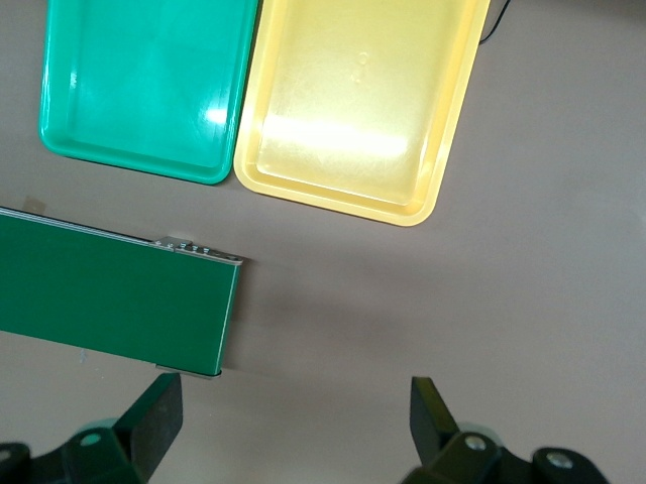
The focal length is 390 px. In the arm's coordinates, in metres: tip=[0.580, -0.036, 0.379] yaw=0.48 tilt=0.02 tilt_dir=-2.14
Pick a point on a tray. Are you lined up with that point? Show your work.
Tray: pixel (357, 81)
Where the gripper would land: (319, 252)
Error right in the picture: about 0.053 m
Error up in the picture: about 0.225 m
Picture right, in the arm's axes = (cos(yaw), sin(yaw)) = (cos(0.48), sin(0.48)) = (0.887, 0.462)
Picture up, in the arm's axes = (-sin(yaw), cos(yaw)) = (-0.462, 0.887)
Move = error right * picture right + error up * picture up = 0.053 * (0.887, 0.462) + 0.225 * (-0.462, 0.887) = (-0.057, 0.224) m
New position = tip + move = (0.580, -0.036) + (-0.057, 0.224) = (0.523, 0.188) m
Distance to move = sqrt((-0.057)^2 + 0.224^2) = 0.231 m
Lined up (within 0.02 m)? 0.231 >= 0.02, so no
